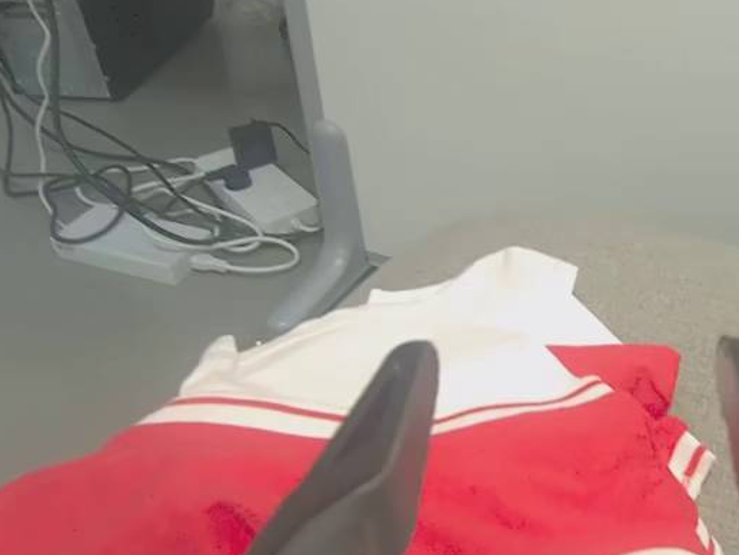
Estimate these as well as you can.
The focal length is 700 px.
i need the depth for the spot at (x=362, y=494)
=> 84 mm
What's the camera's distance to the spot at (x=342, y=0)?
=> 674 mm
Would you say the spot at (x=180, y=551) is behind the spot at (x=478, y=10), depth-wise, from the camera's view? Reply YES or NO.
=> NO
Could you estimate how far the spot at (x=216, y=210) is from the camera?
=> 1384 mm
